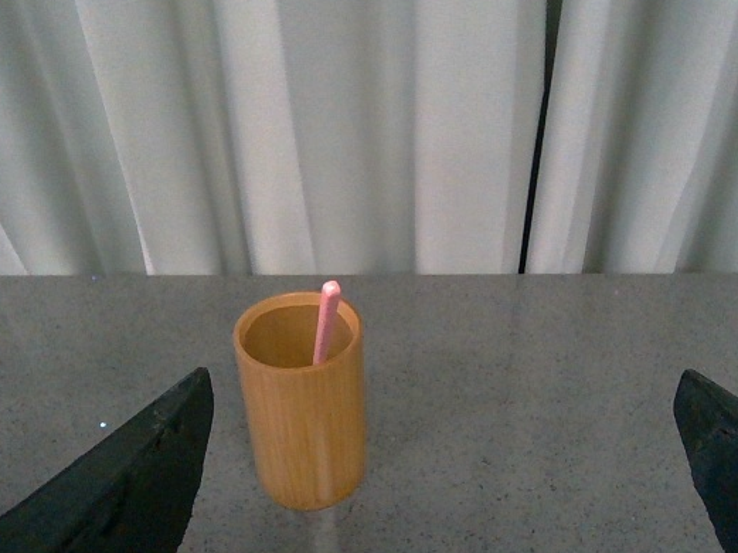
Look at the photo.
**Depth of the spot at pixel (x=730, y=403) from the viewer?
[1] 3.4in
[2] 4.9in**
[1] 3.4in

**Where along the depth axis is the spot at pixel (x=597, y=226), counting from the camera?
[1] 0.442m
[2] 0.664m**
[2] 0.664m

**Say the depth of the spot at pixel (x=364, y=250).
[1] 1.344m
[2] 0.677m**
[2] 0.677m

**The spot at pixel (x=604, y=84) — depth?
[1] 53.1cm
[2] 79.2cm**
[1] 53.1cm

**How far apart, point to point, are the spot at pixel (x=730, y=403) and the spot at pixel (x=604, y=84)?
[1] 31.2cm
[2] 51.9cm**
[2] 51.9cm

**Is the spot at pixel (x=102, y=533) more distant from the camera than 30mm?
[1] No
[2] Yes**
[2] Yes

